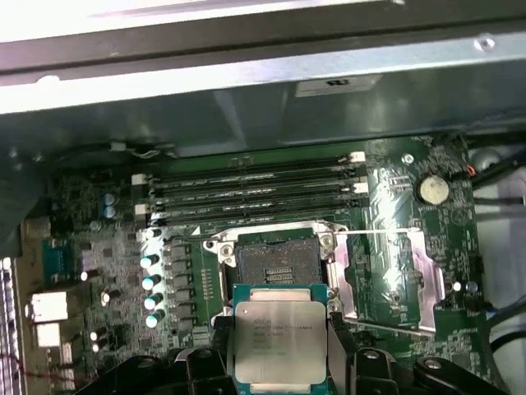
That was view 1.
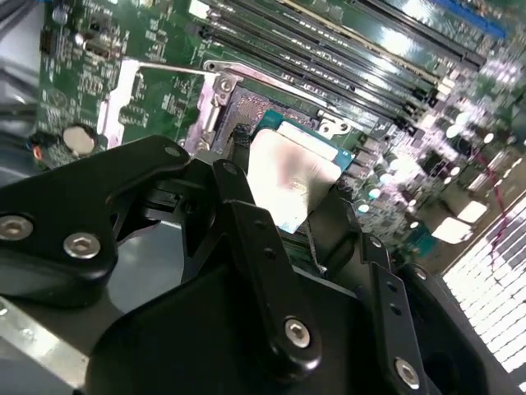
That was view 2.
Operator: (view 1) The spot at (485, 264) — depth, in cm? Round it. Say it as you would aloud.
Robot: Twenty-four centimetres
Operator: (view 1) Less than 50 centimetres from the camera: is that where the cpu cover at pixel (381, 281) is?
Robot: Yes
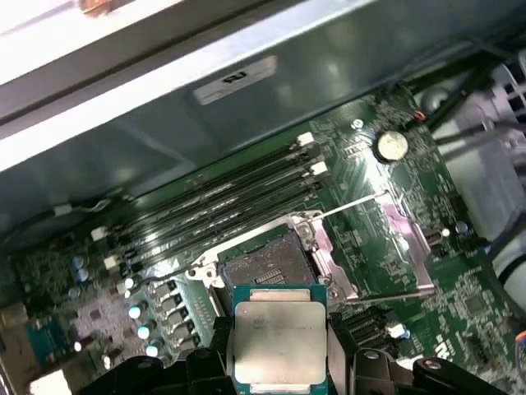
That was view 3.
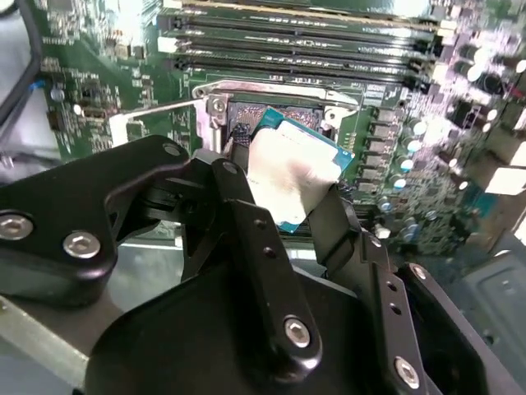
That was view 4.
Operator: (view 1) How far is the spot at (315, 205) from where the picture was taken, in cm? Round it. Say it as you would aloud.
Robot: Twenty-three centimetres
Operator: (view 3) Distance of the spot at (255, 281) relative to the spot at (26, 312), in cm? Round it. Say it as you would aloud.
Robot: Fifteen centimetres
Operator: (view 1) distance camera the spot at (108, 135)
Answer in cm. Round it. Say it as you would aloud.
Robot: Seventeen centimetres
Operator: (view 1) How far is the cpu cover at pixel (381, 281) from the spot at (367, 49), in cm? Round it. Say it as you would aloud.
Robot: Eighteen centimetres
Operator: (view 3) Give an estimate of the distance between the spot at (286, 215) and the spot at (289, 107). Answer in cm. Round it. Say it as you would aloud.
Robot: Seven centimetres
